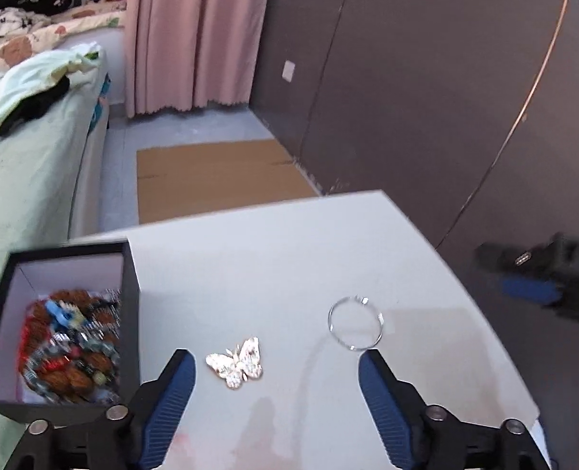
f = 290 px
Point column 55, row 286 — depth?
About 7.0 in
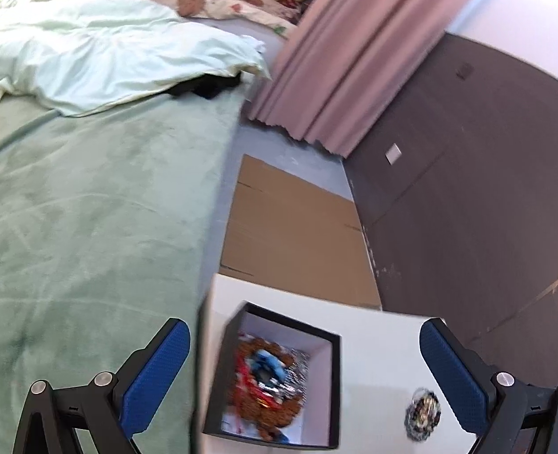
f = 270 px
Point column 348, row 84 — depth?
About 53.4 in
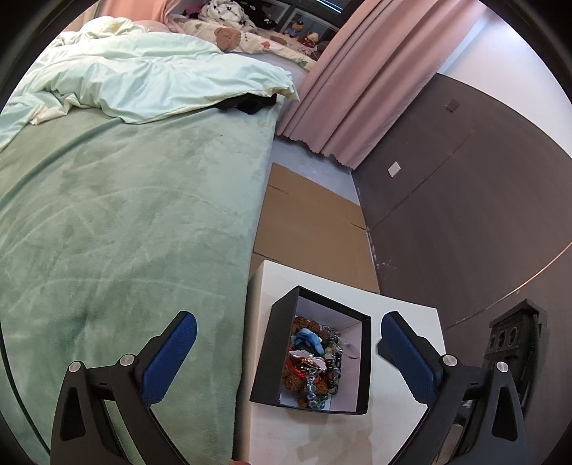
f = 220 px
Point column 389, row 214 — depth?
About 46.8 in
